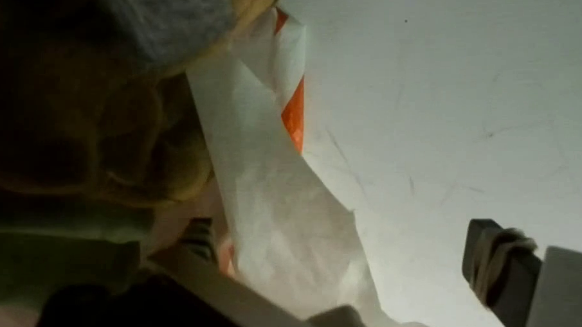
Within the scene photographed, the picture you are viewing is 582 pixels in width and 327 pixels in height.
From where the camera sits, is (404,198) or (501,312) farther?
(404,198)

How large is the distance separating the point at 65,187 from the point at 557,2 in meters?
0.210

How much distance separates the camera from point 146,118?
0.138m

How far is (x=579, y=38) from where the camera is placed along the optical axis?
0.216 meters

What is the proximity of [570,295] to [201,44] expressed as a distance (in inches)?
4.10

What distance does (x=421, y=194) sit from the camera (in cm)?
23.1

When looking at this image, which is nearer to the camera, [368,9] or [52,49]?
[52,49]

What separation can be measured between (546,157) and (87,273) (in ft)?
0.684

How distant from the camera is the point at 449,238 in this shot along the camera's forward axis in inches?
9.31

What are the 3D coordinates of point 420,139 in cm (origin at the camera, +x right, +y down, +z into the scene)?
(6.0, -1.1, 22.5)

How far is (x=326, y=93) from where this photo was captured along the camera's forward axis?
0.219 m

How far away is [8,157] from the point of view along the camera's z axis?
0.118 meters

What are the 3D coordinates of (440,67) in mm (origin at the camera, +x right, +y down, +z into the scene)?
(66, -43, 217)

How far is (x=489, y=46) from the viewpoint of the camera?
21.6 cm

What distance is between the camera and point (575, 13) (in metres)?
0.214

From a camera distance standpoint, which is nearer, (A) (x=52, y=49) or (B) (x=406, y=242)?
(A) (x=52, y=49)

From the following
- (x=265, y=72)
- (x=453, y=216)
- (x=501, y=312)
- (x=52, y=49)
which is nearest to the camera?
(x=52, y=49)

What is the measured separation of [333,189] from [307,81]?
54mm

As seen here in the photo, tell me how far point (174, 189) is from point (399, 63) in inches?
4.69

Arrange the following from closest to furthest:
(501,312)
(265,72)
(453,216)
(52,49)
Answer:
(52,49), (501,312), (265,72), (453,216)

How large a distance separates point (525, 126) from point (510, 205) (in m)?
0.038

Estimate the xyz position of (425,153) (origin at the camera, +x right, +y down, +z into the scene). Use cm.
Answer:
(6.2, -0.4, 22.6)

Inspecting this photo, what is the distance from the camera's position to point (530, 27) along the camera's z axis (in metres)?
0.215
